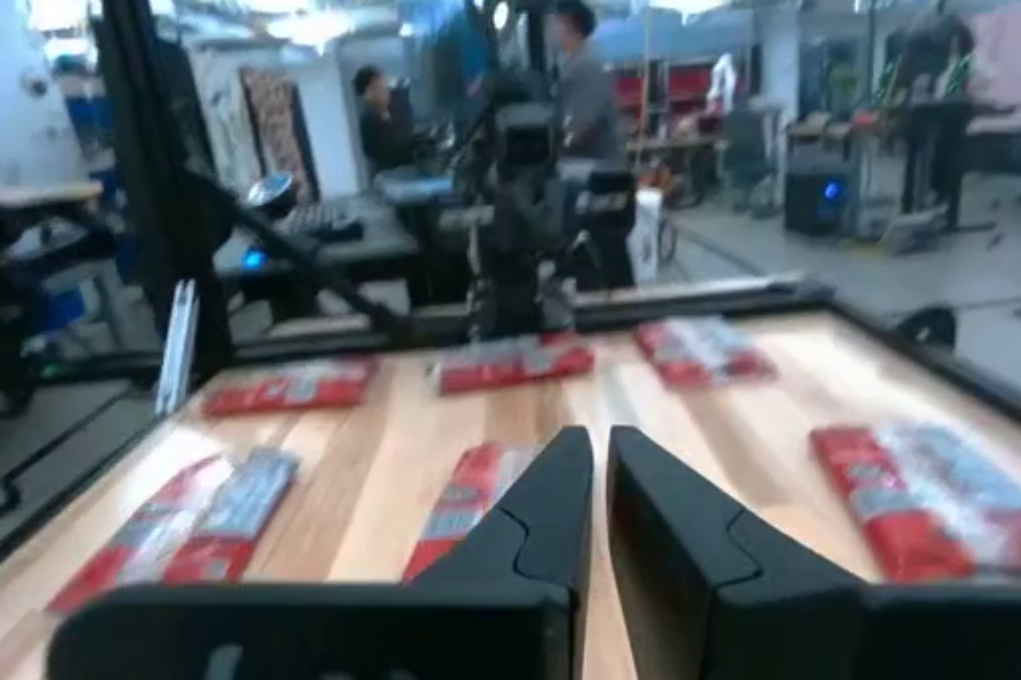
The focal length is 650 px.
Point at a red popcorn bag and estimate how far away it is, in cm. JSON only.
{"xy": [700, 353], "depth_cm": 65.6}
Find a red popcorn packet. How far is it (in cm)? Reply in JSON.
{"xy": [954, 523], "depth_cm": 35.8}
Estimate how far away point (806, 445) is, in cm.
48.5
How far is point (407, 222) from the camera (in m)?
1.135
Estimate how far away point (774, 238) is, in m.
4.798
